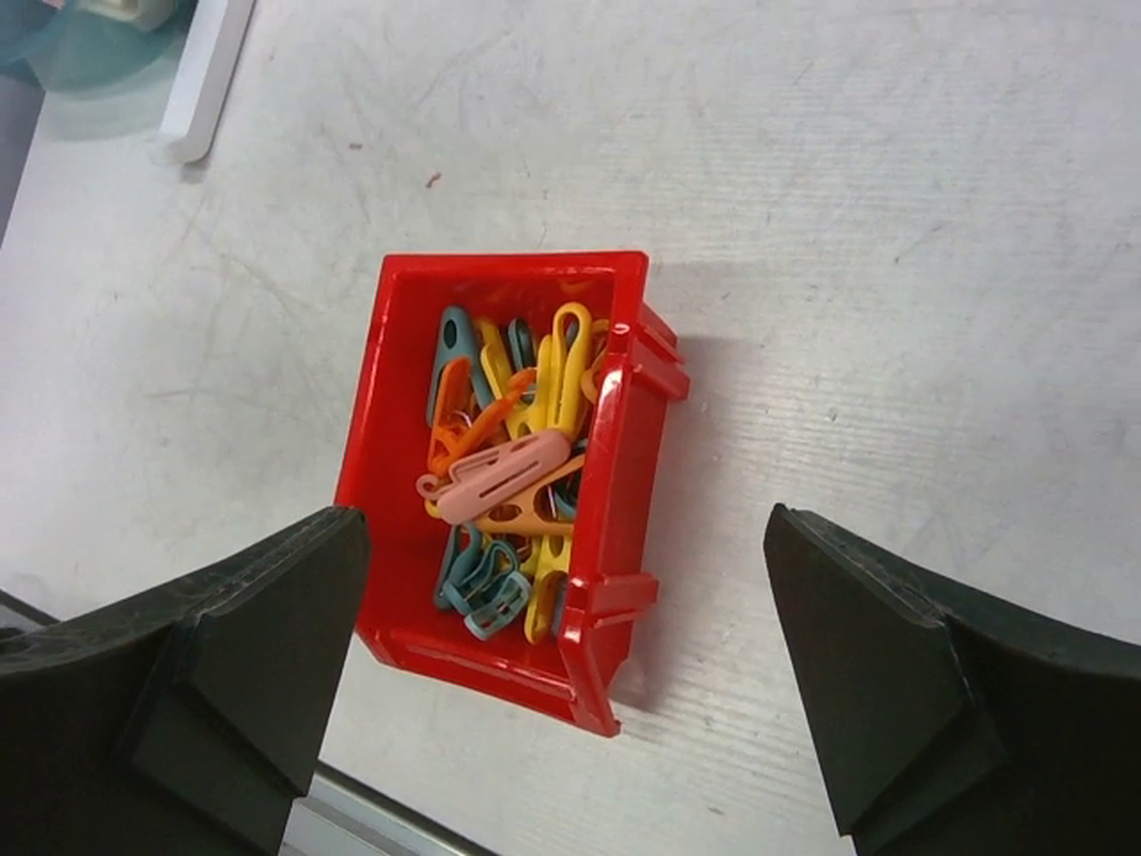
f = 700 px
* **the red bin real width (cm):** 12.8
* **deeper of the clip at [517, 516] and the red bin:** clip
